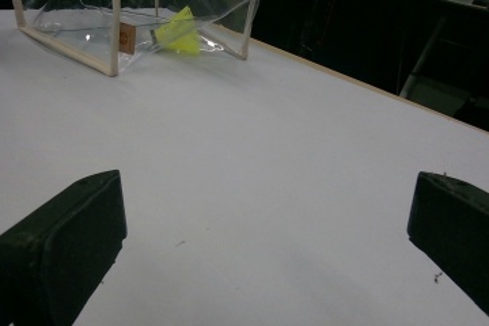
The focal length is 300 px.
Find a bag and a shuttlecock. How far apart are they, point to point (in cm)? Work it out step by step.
Bag: pixel (82, 30), depth ≈ 39.3 cm
Shuttlecock: pixel (178, 33), depth ≈ 40.8 cm
Difference in the image plane ≈ 12.6 cm
Depth difference = 40.8 − 39.3 = 1.5 cm
Distance = √(difference in the image plane² + depth difference²) = √(12.6² + 1.5²) = 12.7 cm
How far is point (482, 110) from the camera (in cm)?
107.1
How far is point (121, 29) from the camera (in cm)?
32.2
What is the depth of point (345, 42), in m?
1.72
